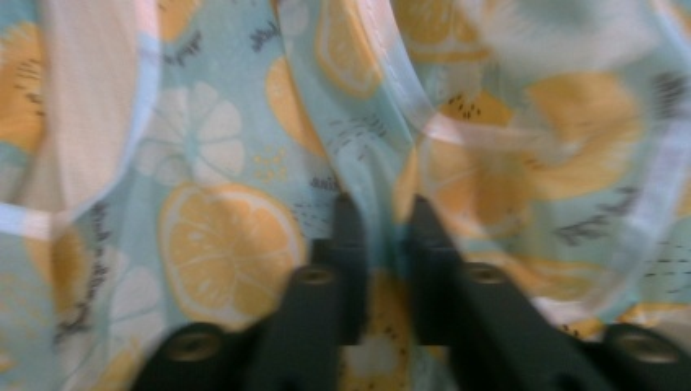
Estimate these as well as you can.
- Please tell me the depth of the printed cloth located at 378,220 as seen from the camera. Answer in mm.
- 93 mm
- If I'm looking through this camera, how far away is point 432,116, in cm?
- 10.6 cm
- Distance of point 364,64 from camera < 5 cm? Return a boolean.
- false
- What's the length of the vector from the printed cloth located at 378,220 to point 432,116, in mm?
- 37 mm
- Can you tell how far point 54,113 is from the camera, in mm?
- 96 mm
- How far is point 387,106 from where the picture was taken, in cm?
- 9.7 cm
